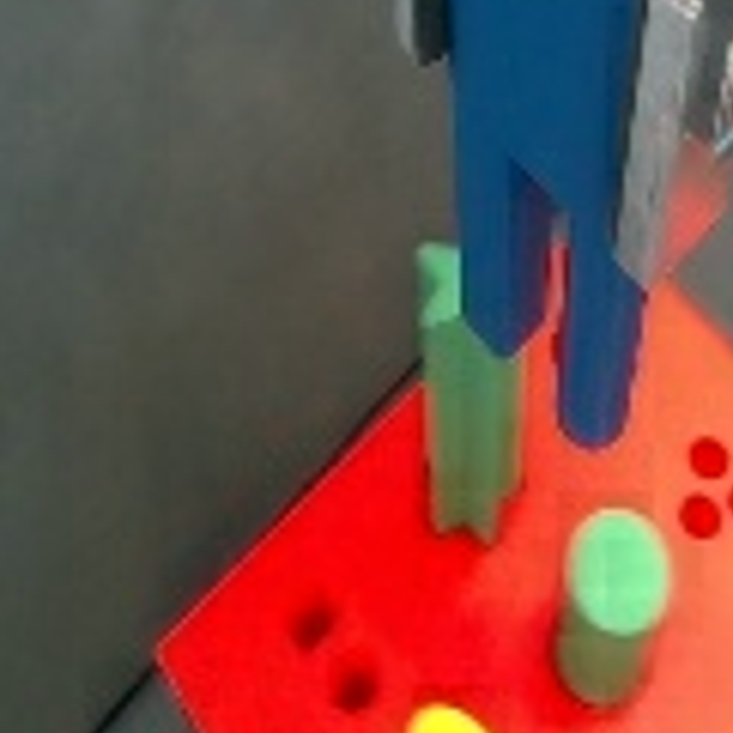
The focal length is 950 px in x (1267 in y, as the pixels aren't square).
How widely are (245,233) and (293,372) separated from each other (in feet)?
0.16

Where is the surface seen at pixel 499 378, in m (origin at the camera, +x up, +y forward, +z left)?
(-0.003, 0.295, -0.042)

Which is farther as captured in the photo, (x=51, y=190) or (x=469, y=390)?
(x=51, y=190)

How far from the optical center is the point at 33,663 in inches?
14.81

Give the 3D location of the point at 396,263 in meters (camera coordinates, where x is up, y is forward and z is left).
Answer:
(0.036, 0.439, -0.015)

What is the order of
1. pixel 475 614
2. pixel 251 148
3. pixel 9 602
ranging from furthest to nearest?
pixel 251 148
pixel 9 602
pixel 475 614

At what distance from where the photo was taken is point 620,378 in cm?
17.3

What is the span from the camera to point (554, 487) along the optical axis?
0.36 m

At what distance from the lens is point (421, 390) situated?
0.39 m

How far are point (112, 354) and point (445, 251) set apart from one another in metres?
0.15

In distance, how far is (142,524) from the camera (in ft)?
1.29

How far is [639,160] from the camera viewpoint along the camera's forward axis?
0.12 meters

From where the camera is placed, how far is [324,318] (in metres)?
0.42

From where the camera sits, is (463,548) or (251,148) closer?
(463,548)

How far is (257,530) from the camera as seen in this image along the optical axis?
1.363 feet

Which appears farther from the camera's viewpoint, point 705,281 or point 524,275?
point 705,281

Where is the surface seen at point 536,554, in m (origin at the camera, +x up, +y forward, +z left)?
(-0.053, 0.354, -0.064)

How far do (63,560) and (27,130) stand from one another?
12.2 centimetres

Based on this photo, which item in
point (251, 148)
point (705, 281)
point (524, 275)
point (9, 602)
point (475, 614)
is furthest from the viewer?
point (705, 281)

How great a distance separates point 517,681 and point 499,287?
182 millimetres

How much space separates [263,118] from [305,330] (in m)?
0.07

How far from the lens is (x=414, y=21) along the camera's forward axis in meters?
0.15

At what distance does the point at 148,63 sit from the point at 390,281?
0.13 meters
